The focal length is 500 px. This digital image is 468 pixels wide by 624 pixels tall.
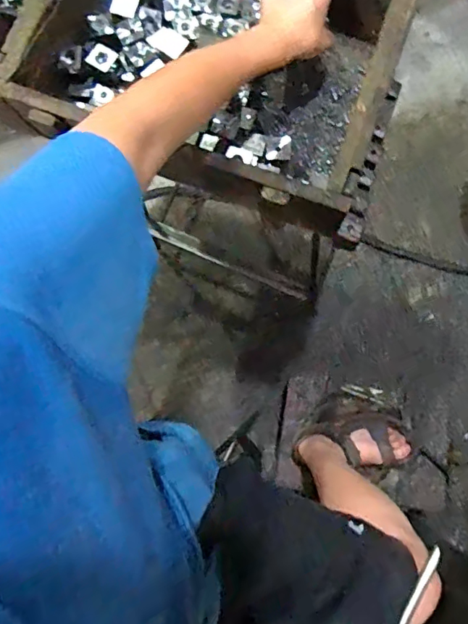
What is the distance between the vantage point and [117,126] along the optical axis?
36.5 cm

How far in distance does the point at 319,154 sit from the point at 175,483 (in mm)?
404

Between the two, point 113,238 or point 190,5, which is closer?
point 113,238

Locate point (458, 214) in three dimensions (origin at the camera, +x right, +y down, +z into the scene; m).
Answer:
(0.620, -0.268, 1.311)

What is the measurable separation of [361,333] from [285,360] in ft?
0.64

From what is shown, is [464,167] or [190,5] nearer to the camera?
[190,5]

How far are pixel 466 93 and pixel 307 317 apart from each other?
2.572 ft

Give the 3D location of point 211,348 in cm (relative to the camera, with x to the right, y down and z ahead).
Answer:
(-5.4, 8.5, 128.5)

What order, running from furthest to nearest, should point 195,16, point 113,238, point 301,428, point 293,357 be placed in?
point 293,357 → point 301,428 → point 195,16 → point 113,238

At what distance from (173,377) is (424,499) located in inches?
25.26

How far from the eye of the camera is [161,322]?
4.292ft

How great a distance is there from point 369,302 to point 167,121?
2.989 ft

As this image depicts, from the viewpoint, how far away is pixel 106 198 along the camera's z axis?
32.0 centimetres

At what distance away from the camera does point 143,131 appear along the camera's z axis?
0.38 m

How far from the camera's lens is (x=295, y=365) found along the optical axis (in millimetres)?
1232

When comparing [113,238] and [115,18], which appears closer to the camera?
[113,238]

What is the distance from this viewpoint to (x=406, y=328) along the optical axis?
118.2 centimetres

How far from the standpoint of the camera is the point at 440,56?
4.199ft

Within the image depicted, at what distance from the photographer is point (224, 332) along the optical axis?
1.28 meters

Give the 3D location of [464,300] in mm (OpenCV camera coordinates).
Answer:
(614, -32, 1291)

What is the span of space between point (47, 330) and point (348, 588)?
0.54 m

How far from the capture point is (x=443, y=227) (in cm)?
130.0

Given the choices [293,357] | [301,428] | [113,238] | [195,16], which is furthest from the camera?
[293,357]
